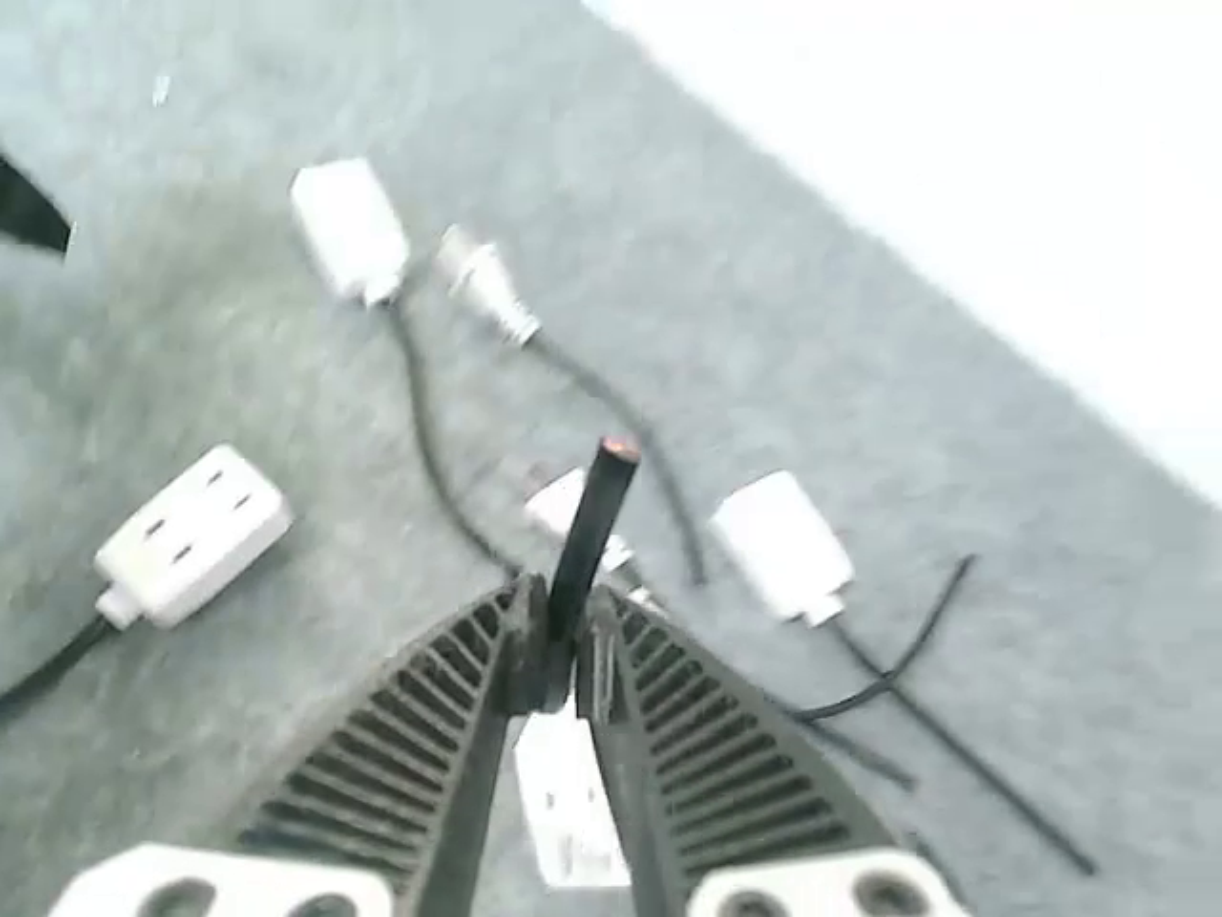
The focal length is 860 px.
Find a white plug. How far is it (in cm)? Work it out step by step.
Location: (184, 545)
Edges: (147, 502), (221, 587)
Apparent span = √((221 - 147)² + (587 - 502)²) = 113 px
Actual span ≈ 3.8 cm
Depth = focal length · actual span / apparent span = 860 · 3.8 / 113 = 28.9 cm
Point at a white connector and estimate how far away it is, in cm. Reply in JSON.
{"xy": [346, 214], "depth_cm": 39.2}
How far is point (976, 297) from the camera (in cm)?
52.3
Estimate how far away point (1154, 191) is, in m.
0.435
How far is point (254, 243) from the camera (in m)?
0.403
